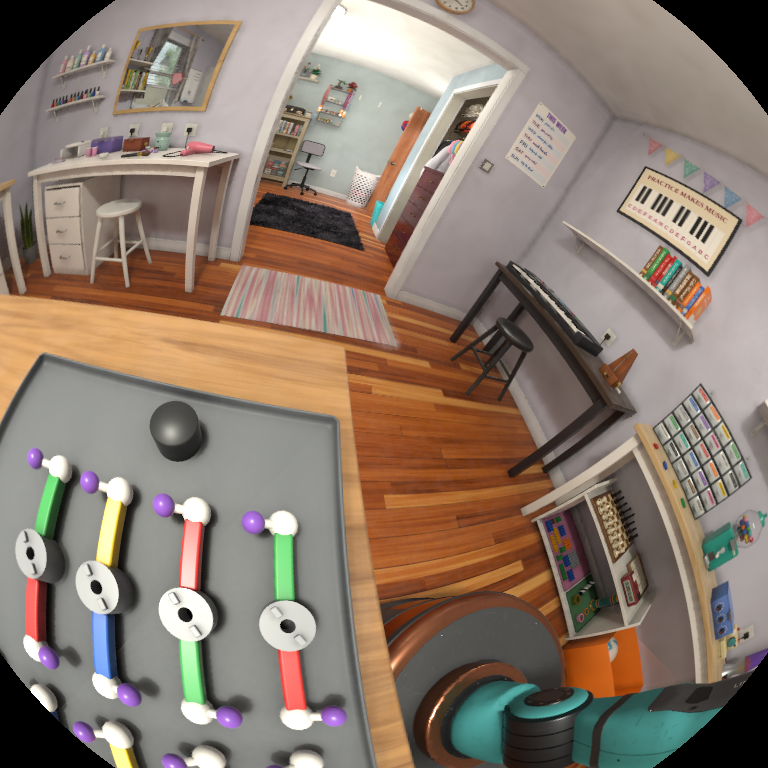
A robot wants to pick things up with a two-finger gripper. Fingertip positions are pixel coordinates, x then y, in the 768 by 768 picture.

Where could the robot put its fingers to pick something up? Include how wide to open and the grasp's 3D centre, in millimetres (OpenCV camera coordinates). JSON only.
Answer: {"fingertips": [[253, 582], [310, 576]], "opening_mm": 37, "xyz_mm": [-63, 122, 139]}

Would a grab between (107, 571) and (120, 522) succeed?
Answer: No

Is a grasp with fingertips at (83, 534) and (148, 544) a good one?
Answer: Yes

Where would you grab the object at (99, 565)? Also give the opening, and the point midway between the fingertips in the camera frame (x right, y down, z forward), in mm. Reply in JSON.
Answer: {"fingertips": [[92, 541], [136, 551]], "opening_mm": 36, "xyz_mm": [-168, 101, 96]}

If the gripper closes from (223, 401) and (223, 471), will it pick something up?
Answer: No

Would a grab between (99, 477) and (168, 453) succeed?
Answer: No

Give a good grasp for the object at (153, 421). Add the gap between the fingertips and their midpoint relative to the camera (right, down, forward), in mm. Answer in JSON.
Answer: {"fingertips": [[143, 448], [212, 423]], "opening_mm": 60, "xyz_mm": [-152, 38, 167]}

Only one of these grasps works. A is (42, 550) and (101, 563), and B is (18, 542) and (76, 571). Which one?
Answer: B

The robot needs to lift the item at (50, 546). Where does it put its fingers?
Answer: [[9, 557], [82, 538]]

